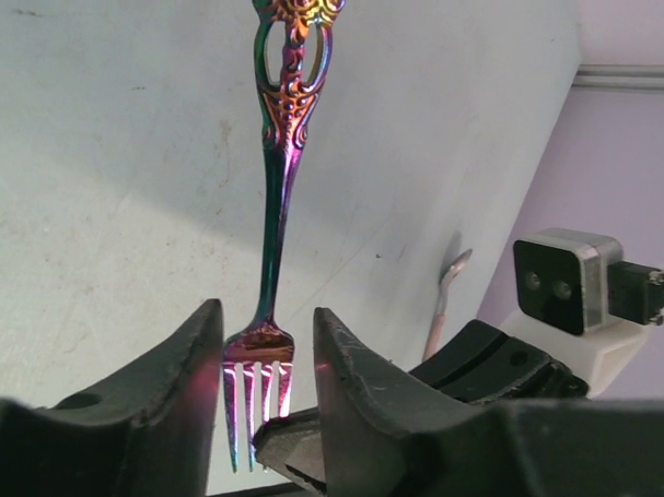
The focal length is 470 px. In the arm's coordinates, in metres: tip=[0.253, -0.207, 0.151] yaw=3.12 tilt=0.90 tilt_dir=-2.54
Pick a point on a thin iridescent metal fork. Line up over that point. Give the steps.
Thin iridescent metal fork: at (277, 219)
Spot straight below the gripper: (70, 222)
Gap right in the picture: about 0.007 m
Gap up in the picture: about 0.030 m
Picture right, in the arm's axes = (cos(yaw), sin(yaw)) = (cos(3.12), sin(3.12)) = (-1.000, 0.022)
Picture up, in the arm's axes = (-sin(yaw), cos(yaw)) = (-0.022, -1.000)
Move = gap right * picture right + gap up * picture up = 0.007 * (-1.000, 0.022) + 0.030 * (-0.022, -1.000) = (-0.008, -0.030) m
Target = tip + move = (0.253, -0.207) + (-0.008, -0.030) = (0.245, -0.237) m
Distance to move = sqrt((-0.008)^2 + (-0.030)^2) = 0.031 m
Lined up already (within 0.02 m)? 0.031 >= 0.02, so no
